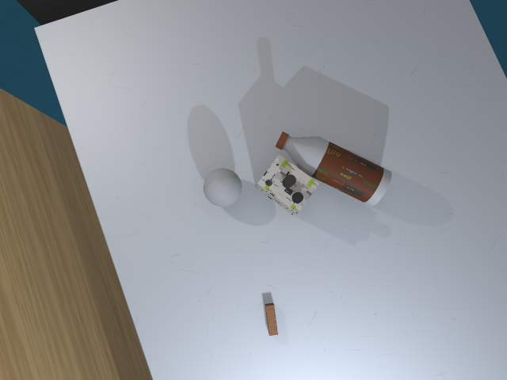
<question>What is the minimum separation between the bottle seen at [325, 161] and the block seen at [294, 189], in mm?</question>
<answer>7 mm</answer>
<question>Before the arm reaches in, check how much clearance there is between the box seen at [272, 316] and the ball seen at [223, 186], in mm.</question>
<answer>184 mm</answer>
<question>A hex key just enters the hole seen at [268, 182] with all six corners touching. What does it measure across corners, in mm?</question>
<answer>12 mm</answer>
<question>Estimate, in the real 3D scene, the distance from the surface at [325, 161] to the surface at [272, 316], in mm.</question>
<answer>280 mm</answer>
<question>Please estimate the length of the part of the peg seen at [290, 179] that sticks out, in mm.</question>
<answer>35 mm</answer>
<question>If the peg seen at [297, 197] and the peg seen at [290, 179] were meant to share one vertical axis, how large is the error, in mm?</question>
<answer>29 mm</answer>
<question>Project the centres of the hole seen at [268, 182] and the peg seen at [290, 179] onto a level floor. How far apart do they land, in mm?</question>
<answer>31 mm</answer>
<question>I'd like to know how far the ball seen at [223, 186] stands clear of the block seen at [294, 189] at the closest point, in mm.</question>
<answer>26 mm</answer>
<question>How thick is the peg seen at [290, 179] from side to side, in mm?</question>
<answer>18 mm</answer>
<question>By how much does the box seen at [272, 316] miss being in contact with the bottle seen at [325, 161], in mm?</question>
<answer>228 mm</answer>
